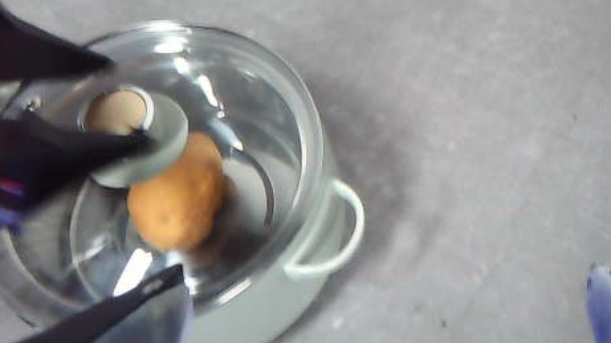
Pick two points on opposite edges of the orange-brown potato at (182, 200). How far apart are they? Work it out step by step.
Actual size ≈ 7.8 cm
Edges: (141, 238), (222, 165)
Apparent size = √((222 - 141)² + (238 - 165)²) = 109 px
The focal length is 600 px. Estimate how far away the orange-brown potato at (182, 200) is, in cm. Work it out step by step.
Depth = focal length × actual size / apparent size = 600 × 7.8 / 109 = 42.9 cm
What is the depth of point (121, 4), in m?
0.661
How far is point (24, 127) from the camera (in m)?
0.312
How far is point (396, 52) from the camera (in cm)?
61.7
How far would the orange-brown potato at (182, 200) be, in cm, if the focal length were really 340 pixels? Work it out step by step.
Depth = focal length × actual size / apparent size = 340 × 7.8 / 109 = 24.3 cm
